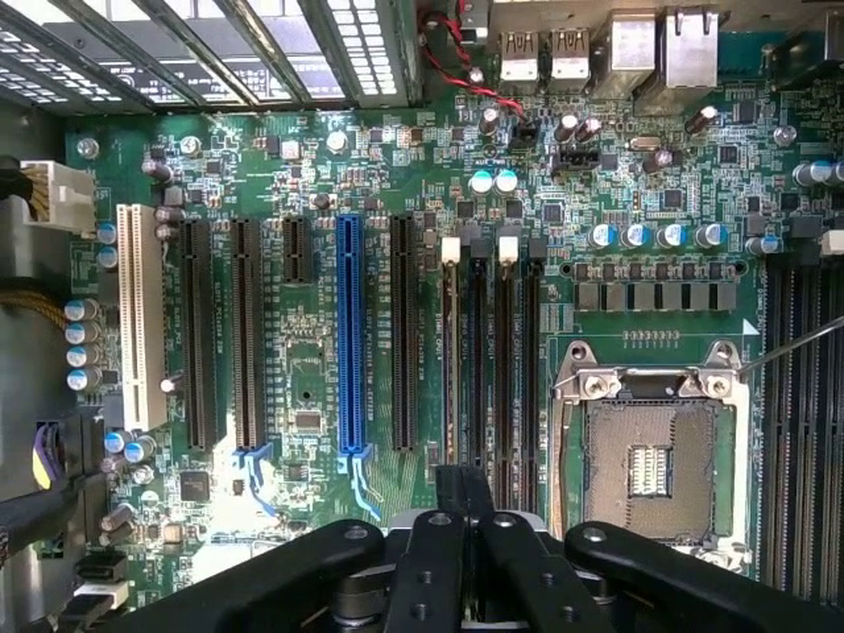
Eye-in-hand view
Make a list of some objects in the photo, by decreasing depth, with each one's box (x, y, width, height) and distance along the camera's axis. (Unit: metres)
white power connector: [74, 580, 55, 31], 0.208 m
green motherboard: [66, 69, 771, 538], 0.198 m
yellow cable bundle: [0, 290, 65, 40], 0.193 m
white power connector: [21, 161, 75, 72], 0.189 m
yellow cable bundle: [21, 166, 28, 56], 0.181 m
red cable: [418, 0, 107, 119], 0.170 m

